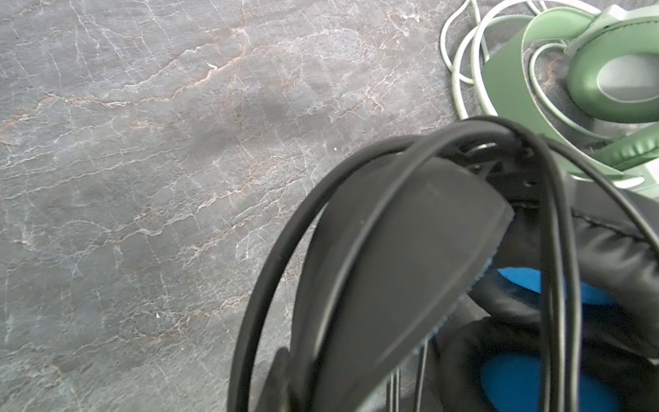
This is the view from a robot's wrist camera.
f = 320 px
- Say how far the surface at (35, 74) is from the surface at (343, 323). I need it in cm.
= 23.6
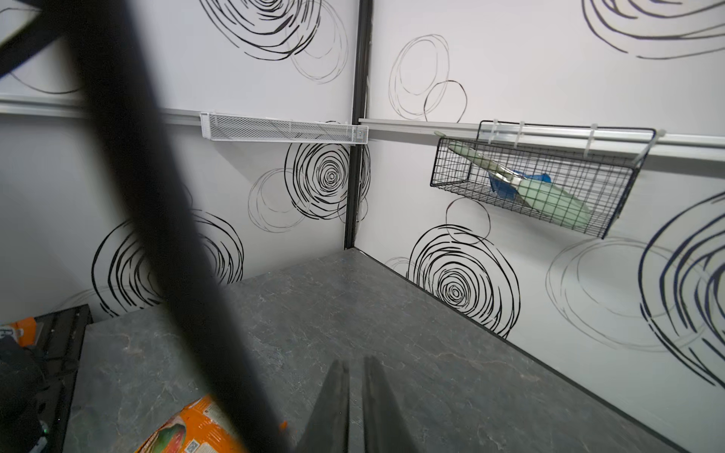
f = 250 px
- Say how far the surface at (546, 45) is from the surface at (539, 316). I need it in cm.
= 51.1
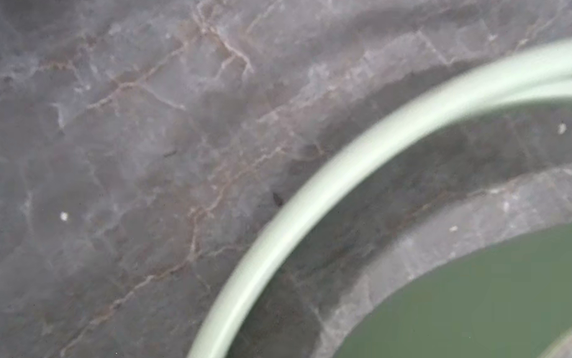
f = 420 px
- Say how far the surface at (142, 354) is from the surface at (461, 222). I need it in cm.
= 9.0
